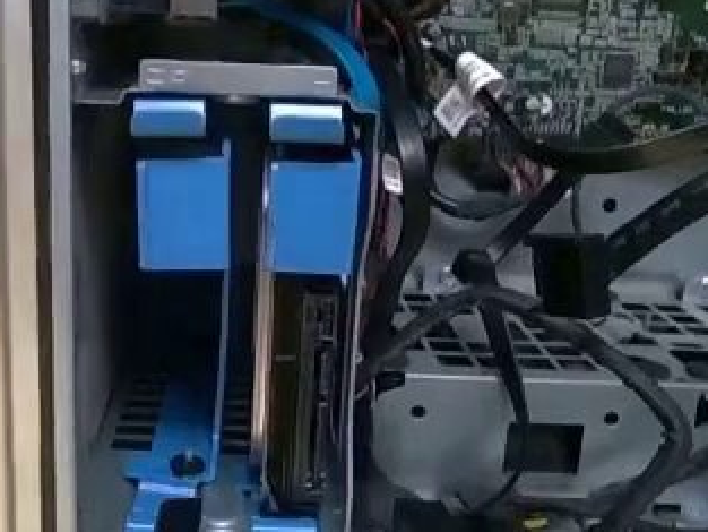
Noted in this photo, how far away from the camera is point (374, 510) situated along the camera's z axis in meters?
0.26

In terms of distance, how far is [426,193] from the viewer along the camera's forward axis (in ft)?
0.79

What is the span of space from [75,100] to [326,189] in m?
0.06

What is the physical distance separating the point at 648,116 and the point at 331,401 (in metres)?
0.19

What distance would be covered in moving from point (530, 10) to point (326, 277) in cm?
16.6

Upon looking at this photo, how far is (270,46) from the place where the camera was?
253mm

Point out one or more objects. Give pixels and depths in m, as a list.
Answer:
- disk [304, 367]: 0.221 m
- drive cage [247, 75]: 0.196 m
- case wall [64, 152]: 0.183 m

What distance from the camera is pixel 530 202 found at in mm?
346

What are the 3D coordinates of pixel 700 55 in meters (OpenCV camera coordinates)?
(0.125, -0.077, 0.346)

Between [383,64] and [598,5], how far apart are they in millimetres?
122

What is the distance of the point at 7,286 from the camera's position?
0.36 metres

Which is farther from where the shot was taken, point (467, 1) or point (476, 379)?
point (467, 1)

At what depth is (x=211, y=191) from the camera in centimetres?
20.1

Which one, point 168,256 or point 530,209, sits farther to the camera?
point 530,209

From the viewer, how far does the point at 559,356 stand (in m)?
0.30

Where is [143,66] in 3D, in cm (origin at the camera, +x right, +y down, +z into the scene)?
(-4.6, -4.4, 19.1)

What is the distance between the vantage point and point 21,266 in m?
0.35

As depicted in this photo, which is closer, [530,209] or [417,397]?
[417,397]
